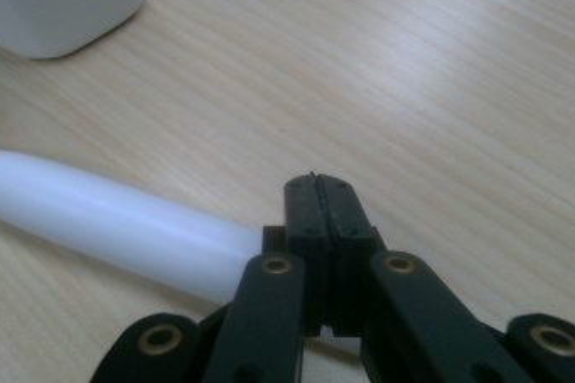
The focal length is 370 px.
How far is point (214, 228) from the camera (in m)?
0.095
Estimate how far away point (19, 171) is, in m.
0.120
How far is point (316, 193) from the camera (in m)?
0.096
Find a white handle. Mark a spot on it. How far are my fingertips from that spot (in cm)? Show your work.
Where the fingertips would meet: pixel (309, 201), depth ≈ 11.2 cm
White handle: pixel (93, 220), depth ≈ 11.5 cm
Ahead = object depth − fingertip depth = 11.5 − 11.2 = 0.3 cm
Right of the fingertips ≈ -6.8 cm
Down from the fingertips ≈ 0.6 cm
Straight-line distance = √(ahead² + right² + down²) = √(0.3² + (-6.8)² + 0.6²) = 6.8 cm
